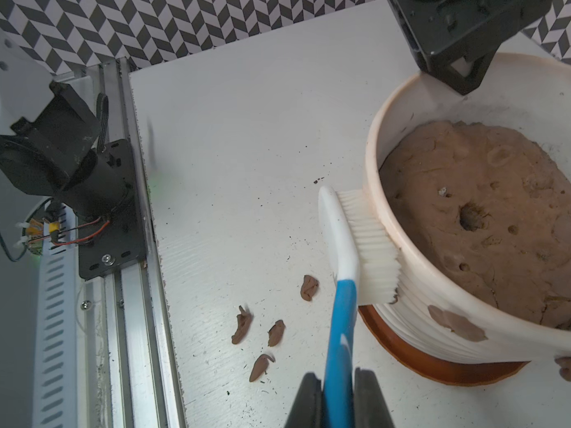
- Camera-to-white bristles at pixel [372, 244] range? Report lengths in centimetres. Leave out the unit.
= 12.4
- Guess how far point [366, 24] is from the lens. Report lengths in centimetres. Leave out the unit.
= 51.3
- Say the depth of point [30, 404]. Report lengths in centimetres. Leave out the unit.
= 28.5
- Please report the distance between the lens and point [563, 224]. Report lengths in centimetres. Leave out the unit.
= 17.6
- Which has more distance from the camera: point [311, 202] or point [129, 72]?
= point [129, 72]
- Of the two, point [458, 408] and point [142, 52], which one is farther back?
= point [142, 52]
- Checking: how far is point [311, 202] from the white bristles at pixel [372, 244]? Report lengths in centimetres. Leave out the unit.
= 22.5
